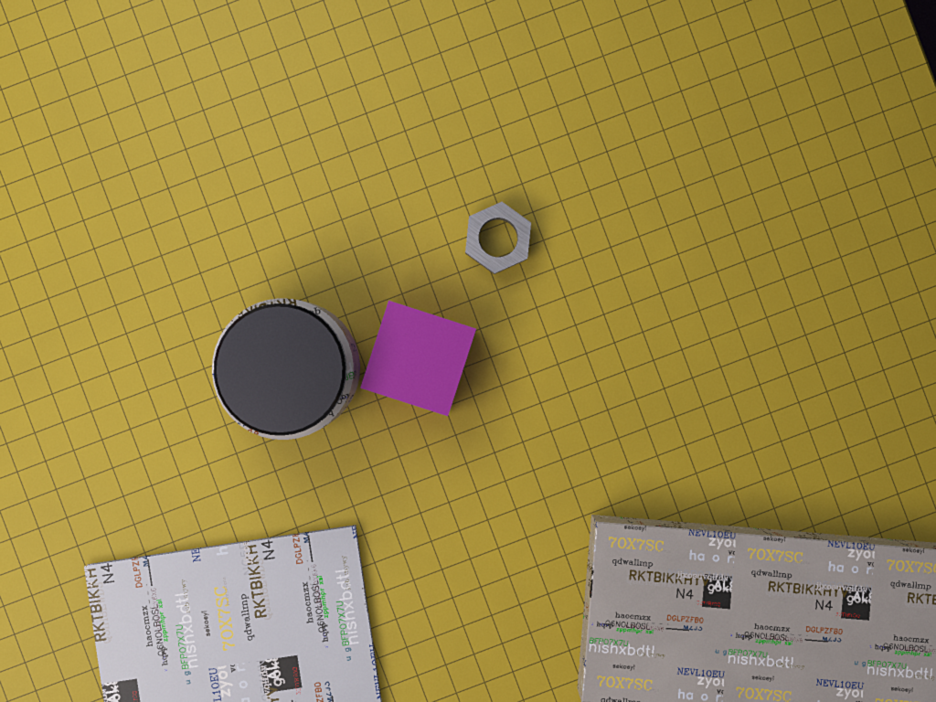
### How wide must the gripper open to fit around the jar located at (285, 368)?
8.8 cm

### What distance separates the block located at (418, 358) from the camera?
114.3 cm

### How wide is the nut located at (511, 218) from the gripper's point of view?
3.8 cm

### Judging by the image, how wide do you think the block located at (418, 358) is?
5.5 cm

